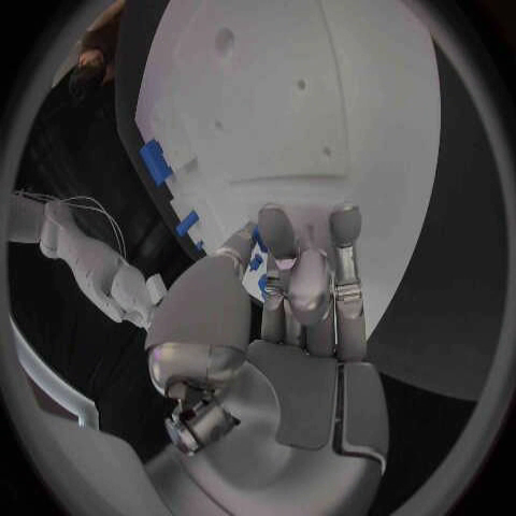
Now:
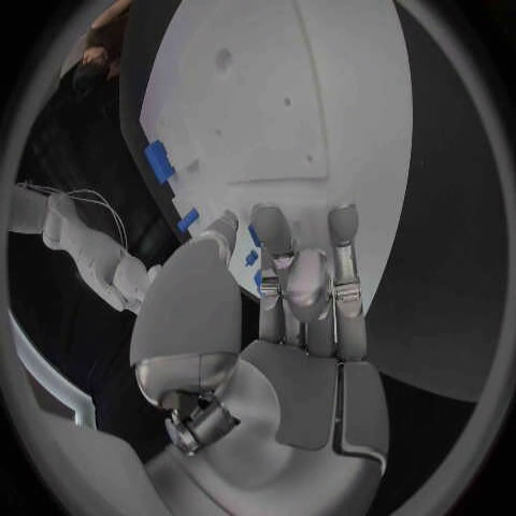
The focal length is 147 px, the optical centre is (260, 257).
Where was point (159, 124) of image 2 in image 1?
[155, 121]
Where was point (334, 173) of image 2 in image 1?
[354, 170]
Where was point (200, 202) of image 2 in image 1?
[200, 204]
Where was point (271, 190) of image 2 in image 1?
[279, 190]
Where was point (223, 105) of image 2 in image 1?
[224, 94]
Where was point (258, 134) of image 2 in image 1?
[265, 125]
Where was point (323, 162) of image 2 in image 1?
[342, 157]
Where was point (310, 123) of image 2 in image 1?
[328, 111]
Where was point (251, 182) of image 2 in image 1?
[255, 180]
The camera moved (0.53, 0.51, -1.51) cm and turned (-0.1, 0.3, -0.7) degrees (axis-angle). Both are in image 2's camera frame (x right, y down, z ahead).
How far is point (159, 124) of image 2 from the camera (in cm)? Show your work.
In image 1: (155, 121)
Lens distortion: too large to triangulate
Estimated depth ≈ 16.2 cm
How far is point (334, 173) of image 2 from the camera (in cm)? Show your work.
In image 1: (354, 170)
Lens distortion: too large to triangulate
Estimated depth ≈ 8.7 cm
